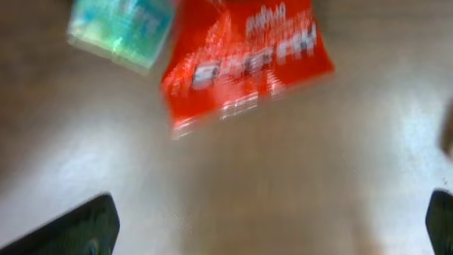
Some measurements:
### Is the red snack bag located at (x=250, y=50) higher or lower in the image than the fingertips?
higher

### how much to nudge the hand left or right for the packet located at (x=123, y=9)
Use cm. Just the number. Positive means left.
+8.6

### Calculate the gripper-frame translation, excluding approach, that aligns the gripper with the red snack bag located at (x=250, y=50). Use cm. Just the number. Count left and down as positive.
+1.3, -1.7

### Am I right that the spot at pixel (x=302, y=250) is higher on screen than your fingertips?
no

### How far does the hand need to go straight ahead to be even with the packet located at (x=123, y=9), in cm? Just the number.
11.3

